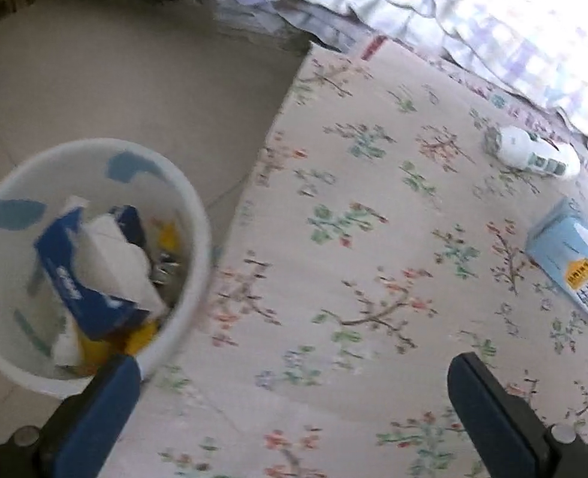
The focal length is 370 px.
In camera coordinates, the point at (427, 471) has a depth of 0.163 meters.
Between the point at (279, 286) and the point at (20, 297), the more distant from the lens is the point at (20, 297).
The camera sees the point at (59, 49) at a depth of 0.779 meters.
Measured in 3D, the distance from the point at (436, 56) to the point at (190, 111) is 0.511 meters.
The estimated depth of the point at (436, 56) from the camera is 0.355 meters.
